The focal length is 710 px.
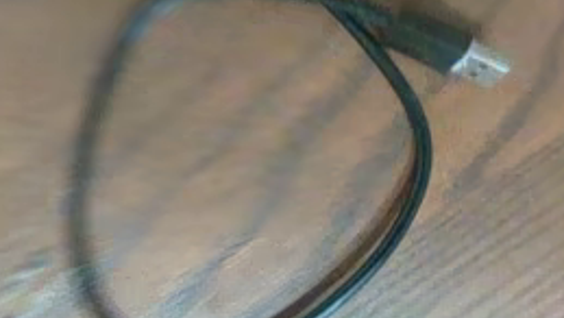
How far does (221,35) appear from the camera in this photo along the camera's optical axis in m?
0.210

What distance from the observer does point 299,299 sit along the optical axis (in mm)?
215

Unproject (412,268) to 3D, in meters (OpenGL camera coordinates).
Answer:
(0.037, -0.033, -0.216)

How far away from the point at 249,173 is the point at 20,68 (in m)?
0.077

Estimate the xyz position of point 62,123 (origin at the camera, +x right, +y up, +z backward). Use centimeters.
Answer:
(-6.7, 1.1, -20.9)

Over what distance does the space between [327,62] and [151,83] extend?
5.3 cm

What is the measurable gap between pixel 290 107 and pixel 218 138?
2.3 centimetres

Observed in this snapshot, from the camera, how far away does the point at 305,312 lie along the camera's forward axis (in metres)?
0.215

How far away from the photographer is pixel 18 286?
21.1cm

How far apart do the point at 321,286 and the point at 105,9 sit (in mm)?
105

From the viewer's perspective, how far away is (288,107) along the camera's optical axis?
21.2 centimetres

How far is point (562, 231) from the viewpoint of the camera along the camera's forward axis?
218 mm

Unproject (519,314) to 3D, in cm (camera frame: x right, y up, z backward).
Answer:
(6.8, -4.6, -21.8)

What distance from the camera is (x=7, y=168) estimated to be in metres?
0.209

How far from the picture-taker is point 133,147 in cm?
21.0

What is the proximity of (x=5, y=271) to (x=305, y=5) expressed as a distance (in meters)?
0.122

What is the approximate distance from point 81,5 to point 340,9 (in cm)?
7.7

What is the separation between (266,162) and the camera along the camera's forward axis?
21.3 centimetres
